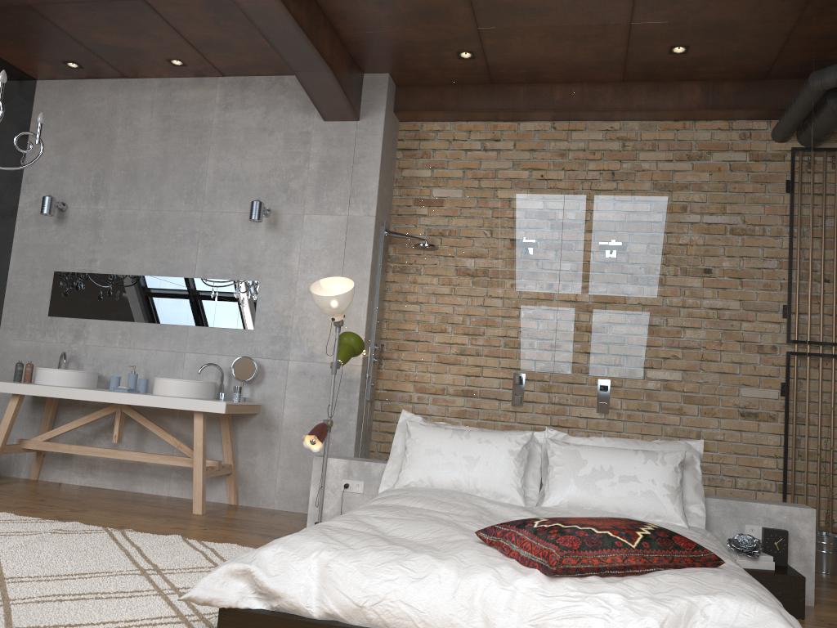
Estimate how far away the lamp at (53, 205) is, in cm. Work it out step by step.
Edge pixels: (41, 205), (67, 205)
True span ≈ 21.8 cm
Apparent span = 67 - 41 = 26 px
Focal length ≈ 720 px
Depth = focal length · true span / apparent span = 720 · 21.8 / 26 = 603.7 cm
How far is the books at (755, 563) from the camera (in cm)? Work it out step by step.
Edge pixels: (736, 561), (774, 562)
True span ≈ 19.4 cm
Apparent span = √((774 - 736)² + (562 - 561)²) = 38 px
Depth = focal length · true span / apparent span = 720 · 19.4 / 38 = 367.6 cm
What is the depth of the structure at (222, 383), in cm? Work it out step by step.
Edge pixels: (199, 368), (224, 399)
True span ≈ 29.7 cm
Apparent span = √((224 - 199)² + (399 - 368)²) = 40 px
Depth = focal length · true span / apparent span = 720 · 29.7 / 40 = 534.6 cm
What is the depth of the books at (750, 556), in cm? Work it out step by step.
Edge pixels: (727, 550), (773, 556)
True span ≈ 23.4 cm
Apparent span = √((773 - 727)² + (556 - 550)²) = 46 px
Depth = focal length · true span / apparent span = 720 · 23.4 / 46 = 366.3 cm
